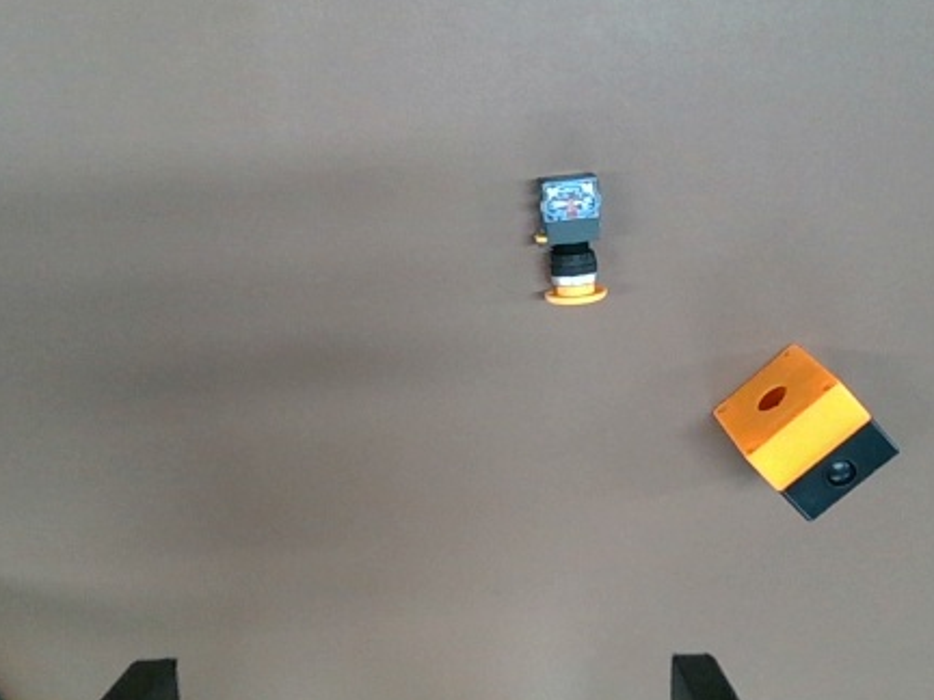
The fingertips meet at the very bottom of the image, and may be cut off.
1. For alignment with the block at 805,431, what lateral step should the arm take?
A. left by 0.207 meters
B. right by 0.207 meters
B
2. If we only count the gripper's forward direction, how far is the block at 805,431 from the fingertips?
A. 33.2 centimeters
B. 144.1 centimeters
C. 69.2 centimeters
A
